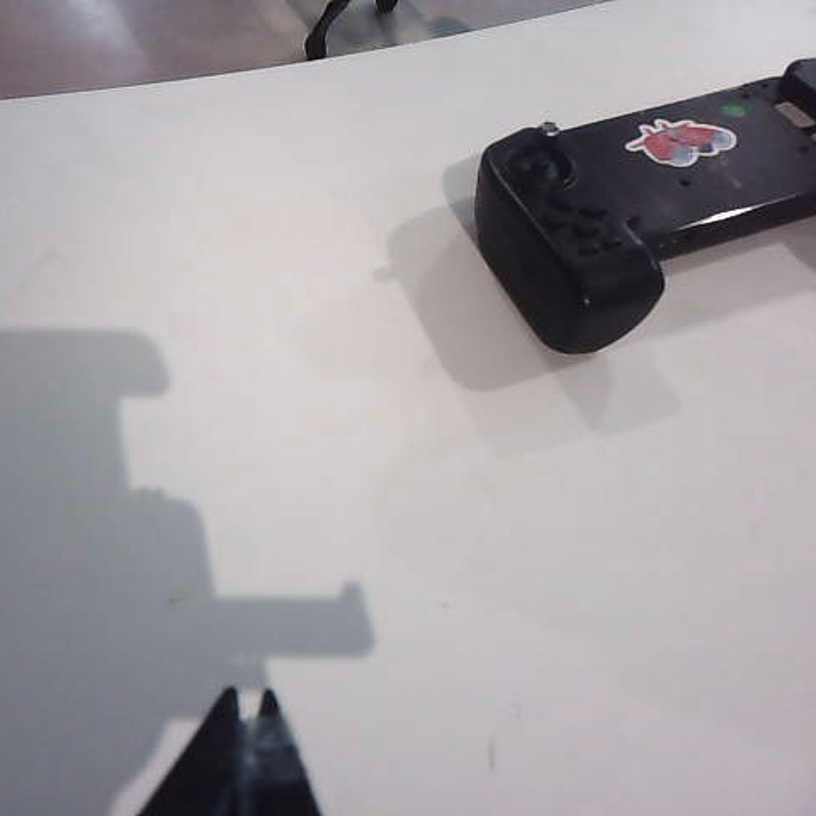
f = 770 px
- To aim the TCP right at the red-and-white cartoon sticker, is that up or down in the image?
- Up
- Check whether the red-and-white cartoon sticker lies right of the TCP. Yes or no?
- Yes
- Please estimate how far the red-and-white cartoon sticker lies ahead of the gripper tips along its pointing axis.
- 31.0 centimetres
